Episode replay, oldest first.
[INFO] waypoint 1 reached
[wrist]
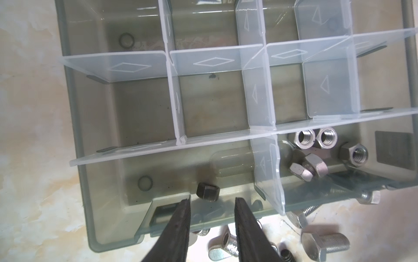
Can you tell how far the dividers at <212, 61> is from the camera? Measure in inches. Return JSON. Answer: {"value_in": 5.1}
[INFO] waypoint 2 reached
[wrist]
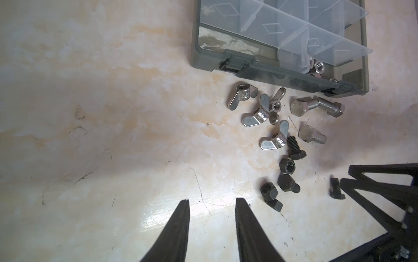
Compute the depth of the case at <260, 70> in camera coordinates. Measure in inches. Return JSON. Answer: {"value_in": 7.1}
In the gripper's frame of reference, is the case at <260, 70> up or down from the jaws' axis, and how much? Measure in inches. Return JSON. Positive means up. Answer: {"up_in": 2.5}
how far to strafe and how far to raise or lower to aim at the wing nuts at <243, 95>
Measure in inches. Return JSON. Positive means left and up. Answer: {"left_in": -1.8, "up_in": 1.3}
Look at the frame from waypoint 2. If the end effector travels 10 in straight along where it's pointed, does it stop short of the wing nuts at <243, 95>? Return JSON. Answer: {"value": false}
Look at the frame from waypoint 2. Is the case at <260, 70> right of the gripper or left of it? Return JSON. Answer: {"value": "right"}
